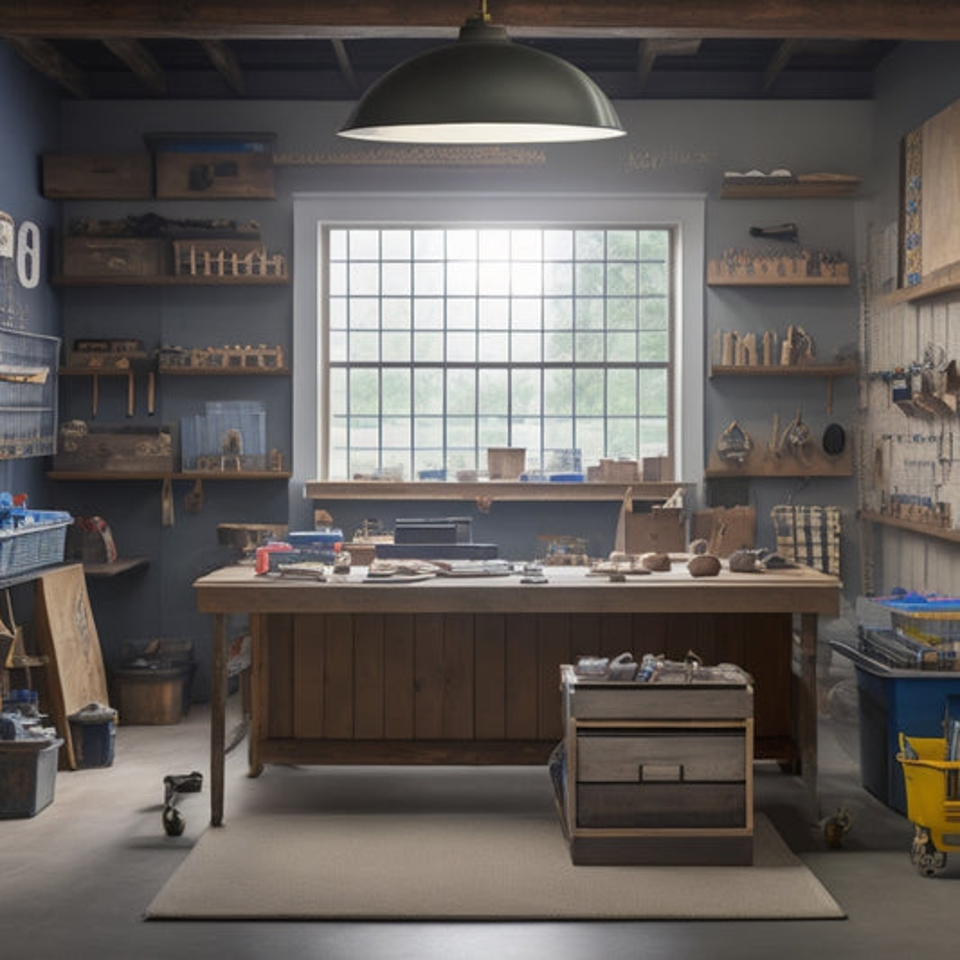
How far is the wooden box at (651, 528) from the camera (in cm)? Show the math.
Edges: (616, 531), (686, 529)
Real size: about 36.8 cm
Apparent size = sqrt((686 - 616)^2 + (531 - 529)^2) = 70 px
Focal length: about 1430 px
Depth = focal length * real size / apparent size = 1430 * 36.8 / 70 = 751.8 cm
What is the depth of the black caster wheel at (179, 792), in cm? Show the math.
Edges: (183, 773), (180, 836)
Real size: about 25.9 cm
Apparent size = sqrt((183 - 180)^2 + (836 - 773)^2) = 63 px
Depth = focal length * real size / apparent size = 1430 * 25.9 / 63 = 587.9 cm
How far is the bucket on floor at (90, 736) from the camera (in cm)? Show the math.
Edges: (92, 703), (92, 769)
Real size: about 31.5 cm
Apparent size = 769 - 703 = 66 px
Depth = focal length * real size / apparent size = 1430 * 31.5 / 66 = 682.5 cm
